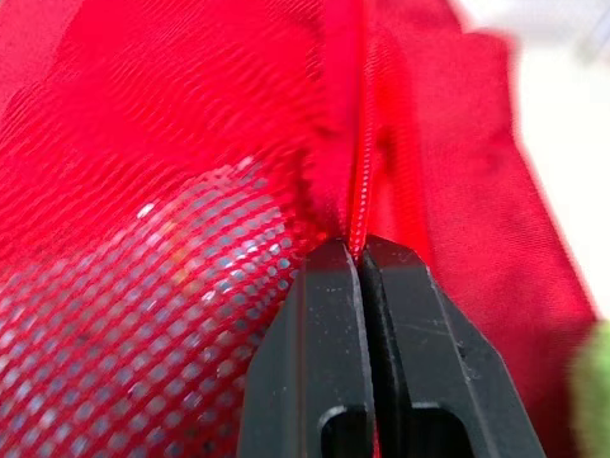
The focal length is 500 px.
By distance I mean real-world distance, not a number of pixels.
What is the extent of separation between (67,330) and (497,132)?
0.133 meters

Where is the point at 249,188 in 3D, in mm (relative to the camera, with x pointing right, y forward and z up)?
(-12, 110, 9)

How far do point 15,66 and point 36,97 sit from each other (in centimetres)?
2.9

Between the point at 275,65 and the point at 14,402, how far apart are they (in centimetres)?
9.6

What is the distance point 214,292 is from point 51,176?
5.8cm

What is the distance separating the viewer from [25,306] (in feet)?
0.340

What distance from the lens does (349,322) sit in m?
0.067

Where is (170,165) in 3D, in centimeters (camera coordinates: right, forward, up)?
(-3.2, 11.8, 1.5)

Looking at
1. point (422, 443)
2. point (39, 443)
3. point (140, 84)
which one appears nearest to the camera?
point (422, 443)

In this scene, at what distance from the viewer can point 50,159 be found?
12.8cm

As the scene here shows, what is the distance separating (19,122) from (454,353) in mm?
134

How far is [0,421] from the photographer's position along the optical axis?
3.58 inches

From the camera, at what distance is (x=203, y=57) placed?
140 mm

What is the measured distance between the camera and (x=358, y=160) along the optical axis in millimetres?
105

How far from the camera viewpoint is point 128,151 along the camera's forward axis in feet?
0.407

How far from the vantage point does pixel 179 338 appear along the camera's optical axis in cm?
9.5

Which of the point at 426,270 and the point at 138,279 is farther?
the point at 138,279

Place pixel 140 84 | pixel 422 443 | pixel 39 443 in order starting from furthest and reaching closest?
pixel 140 84, pixel 39 443, pixel 422 443

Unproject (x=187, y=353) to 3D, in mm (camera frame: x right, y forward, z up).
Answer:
(-22, 93, -23)

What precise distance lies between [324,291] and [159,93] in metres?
0.090

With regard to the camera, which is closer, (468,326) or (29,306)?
(468,326)

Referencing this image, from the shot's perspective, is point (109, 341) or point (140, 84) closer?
point (109, 341)

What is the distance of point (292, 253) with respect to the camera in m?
0.102
